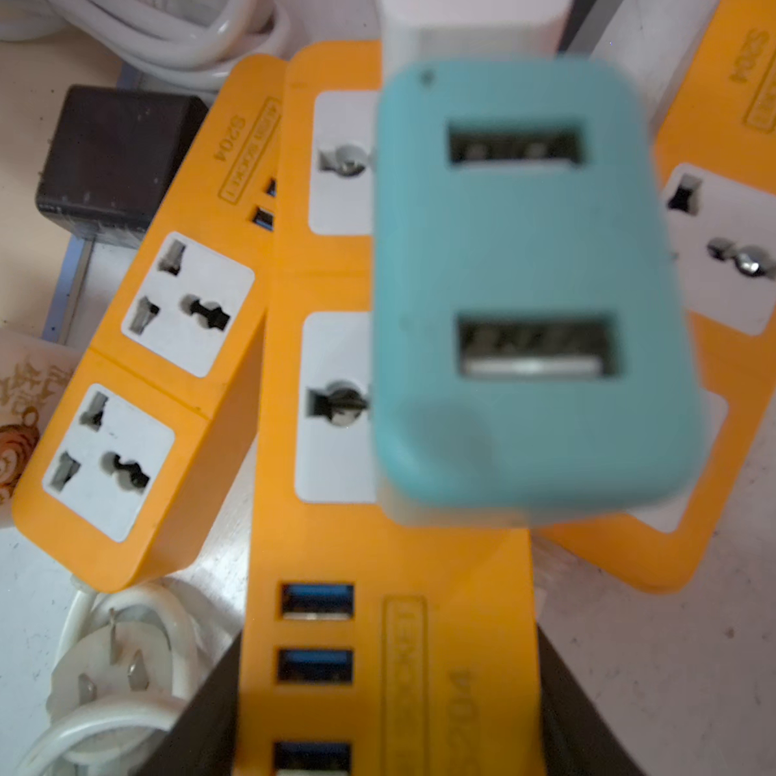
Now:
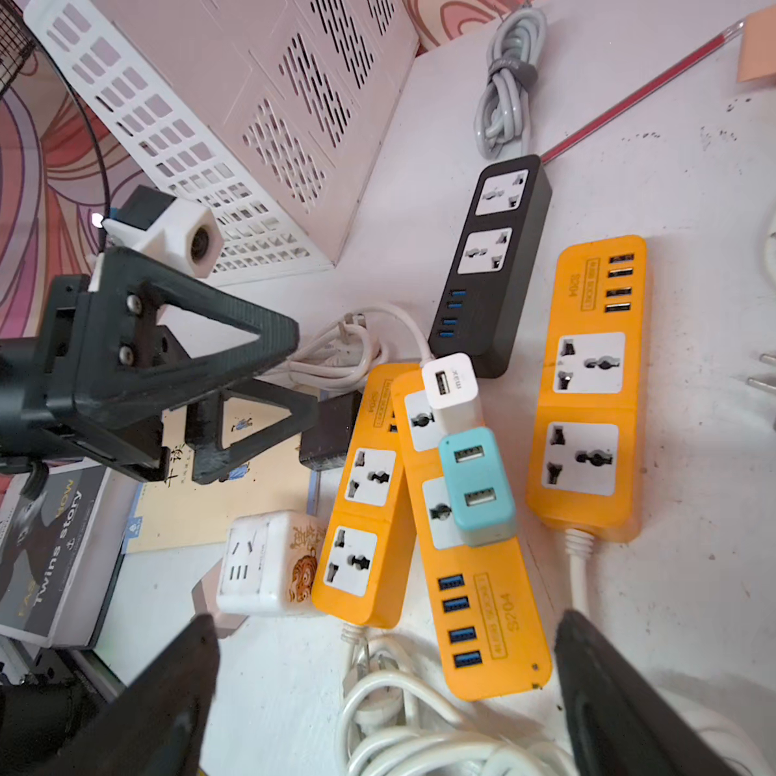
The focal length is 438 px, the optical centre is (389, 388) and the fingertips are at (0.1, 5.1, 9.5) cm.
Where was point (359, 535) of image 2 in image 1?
[136, 417]
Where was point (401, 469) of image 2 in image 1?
[262, 303]
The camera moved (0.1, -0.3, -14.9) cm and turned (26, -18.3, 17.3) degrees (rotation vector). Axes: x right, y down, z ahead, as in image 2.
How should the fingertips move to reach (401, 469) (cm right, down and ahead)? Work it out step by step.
Same point in image 1: (262, 303)
Lens distortion: small, but non-square pixels can throw off triangulation
Estimated depth ≈ 27.9 cm
Right of the camera ≈ 0.7 cm
Down from the camera ≈ 4.8 cm
Offset = (right, down, depth) − fingertips = (0.7, 4.8, 27.9) − (0.1, 5.1, 9.5) = (0.6, -0.3, 18.4) cm
If I closed now, would that point be between the fingertips? no
